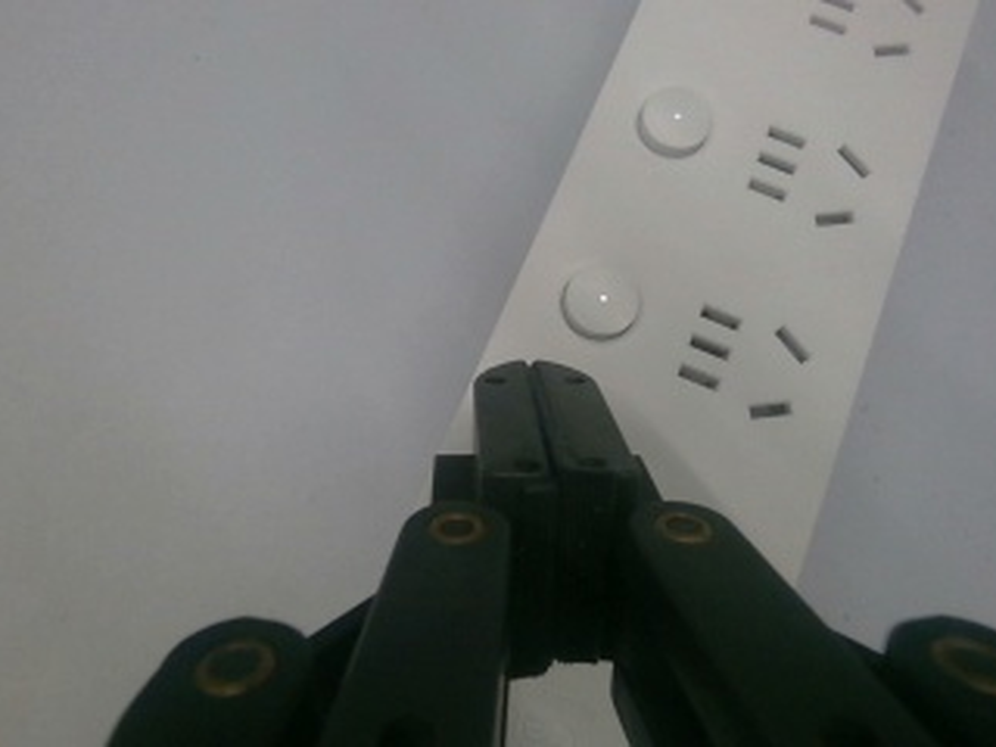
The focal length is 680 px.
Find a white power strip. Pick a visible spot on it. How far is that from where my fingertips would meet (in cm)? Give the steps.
Where the fingertips would meet: pixel (509, 425), depth ~ 11.2 cm
White power strip: pixel (701, 281), depth ~ 12.7 cm
Forward = object depth - fingertip depth = 12.7 - 11.2 = 1.5 cm
Right of the fingertips ~ 3.7 cm
Down from the fingertips ~ -2.6 cm
Straight-line distance = sqrt(forward**2 + right**2 + down**2) = sqrt(1.5**2 + 3.7**2 + (-2.6)**2) = 4.8 cm
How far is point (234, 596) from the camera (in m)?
0.144
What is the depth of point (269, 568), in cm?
14.6
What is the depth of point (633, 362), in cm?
12.3
